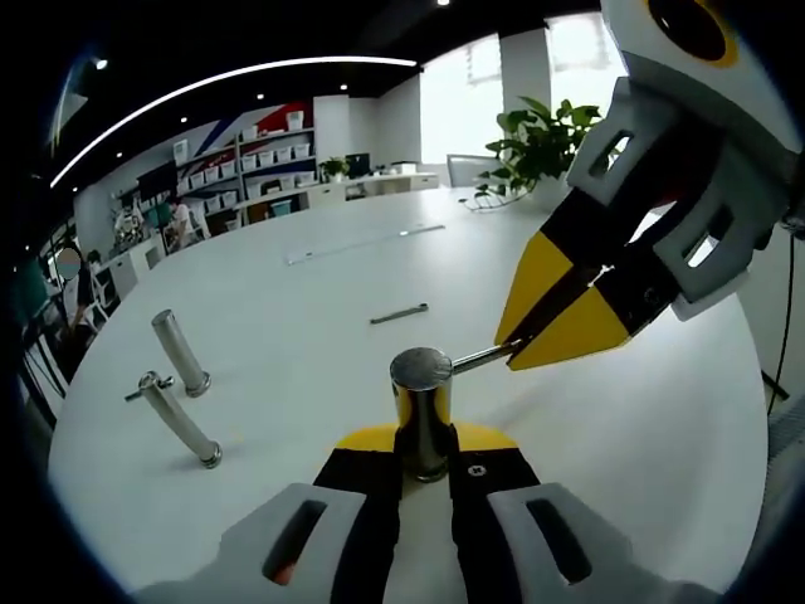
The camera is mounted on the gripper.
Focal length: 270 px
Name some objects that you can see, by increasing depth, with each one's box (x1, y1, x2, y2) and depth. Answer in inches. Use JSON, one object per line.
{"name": "green potted plant", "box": [475, 97, 600, 210], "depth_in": 23.1}
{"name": "gray office chair", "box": [447, 155, 502, 187], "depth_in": 59.5}
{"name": "green potted plant", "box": [319, 157, 350, 182], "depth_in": 111.0}
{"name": "white storage bin", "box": [205, 166, 219, 184], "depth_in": 127.7}
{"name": "white storage bin", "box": [220, 160, 235, 179], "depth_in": 133.5}
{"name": "white storage bin", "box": [242, 125, 258, 142], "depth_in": 134.0}
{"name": "white storage bin", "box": [242, 155, 257, 172], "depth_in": 138.2}
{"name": "white storage bin", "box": [258, 150, 274, 167], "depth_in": 142.7}
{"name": "white storage bin", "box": [287, 111, 304, 131], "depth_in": 146.8}
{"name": "white storage bin", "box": [275, 146, 292, 162], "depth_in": 149.1}
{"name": "white storage bin", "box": [279, 175, 296, 191], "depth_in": 159.5}
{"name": "white storage bin", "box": [297, 171, 316, 186], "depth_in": 165.3}

